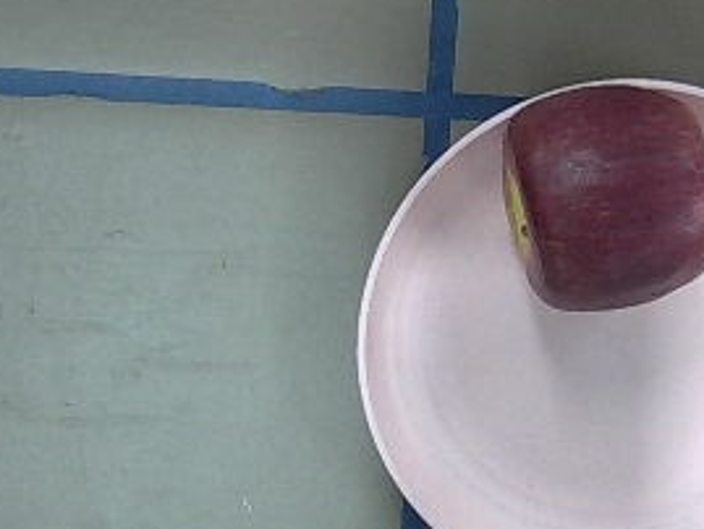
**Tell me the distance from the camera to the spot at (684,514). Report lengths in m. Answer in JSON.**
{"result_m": 0.48}

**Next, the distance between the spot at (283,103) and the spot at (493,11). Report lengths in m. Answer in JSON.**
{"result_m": 0.09}

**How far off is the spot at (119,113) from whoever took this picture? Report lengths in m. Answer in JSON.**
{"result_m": 0.47}

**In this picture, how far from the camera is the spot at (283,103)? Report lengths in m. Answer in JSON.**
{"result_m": 0.46}

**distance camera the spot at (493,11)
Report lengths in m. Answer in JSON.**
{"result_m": 0.45}

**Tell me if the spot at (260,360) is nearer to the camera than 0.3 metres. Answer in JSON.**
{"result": false}

